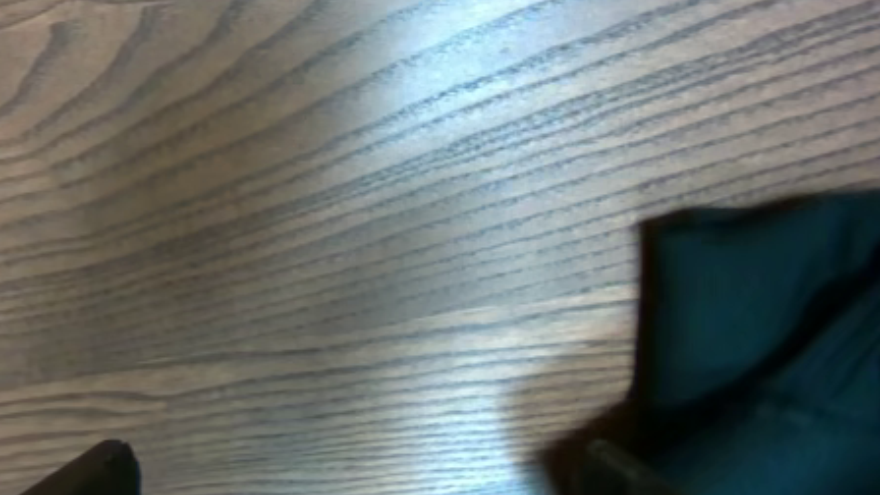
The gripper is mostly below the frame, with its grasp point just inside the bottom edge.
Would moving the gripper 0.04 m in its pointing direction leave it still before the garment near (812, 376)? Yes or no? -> yes
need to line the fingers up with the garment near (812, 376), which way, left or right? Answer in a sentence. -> To center on the garment near (812, 376), the arm must translate right.
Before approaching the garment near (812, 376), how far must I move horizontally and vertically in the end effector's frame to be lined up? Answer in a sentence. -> Aligning the claw with the garment near (812, 376) in the gripper frame takes 0.158 m to the right and 0.063 m down.
